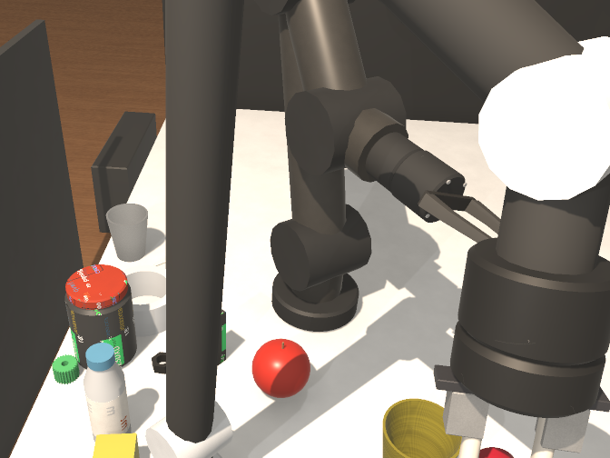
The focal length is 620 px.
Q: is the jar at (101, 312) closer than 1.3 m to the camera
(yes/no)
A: yes
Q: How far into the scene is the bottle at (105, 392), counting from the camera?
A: roughly 0.666 m
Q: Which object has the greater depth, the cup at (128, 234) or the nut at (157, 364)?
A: the cup
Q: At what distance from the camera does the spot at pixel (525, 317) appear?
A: roughly 0.290 m
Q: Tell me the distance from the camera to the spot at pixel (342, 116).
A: roughly 0.696 m
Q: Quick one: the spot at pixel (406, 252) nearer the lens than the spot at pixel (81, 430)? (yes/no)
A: no
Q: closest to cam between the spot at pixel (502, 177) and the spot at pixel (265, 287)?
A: the spot at pixel (502, 177)
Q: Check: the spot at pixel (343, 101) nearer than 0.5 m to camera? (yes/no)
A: no
